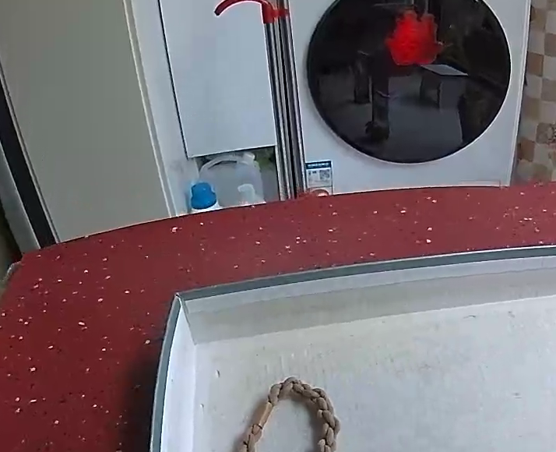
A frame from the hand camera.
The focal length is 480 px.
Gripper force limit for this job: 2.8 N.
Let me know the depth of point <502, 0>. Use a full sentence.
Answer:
Point <502, 0> sits 99.0cm from the camera.
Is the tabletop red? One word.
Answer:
Yes
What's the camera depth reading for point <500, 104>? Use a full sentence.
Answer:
Seen from the camera, point <500, 104> lies at a depth of 112.7cm.
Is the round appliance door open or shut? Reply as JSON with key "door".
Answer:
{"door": "shut"}
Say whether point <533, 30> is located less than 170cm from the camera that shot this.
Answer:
Yes
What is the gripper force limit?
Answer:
2.8 N
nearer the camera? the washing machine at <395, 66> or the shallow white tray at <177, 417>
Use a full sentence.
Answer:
Between the washing machine at <395, 66> and the shallow white tray at <177, 417>, the one that comes first in depth is the shallow white tray.
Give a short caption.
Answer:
Braided loop in a shallow white tray
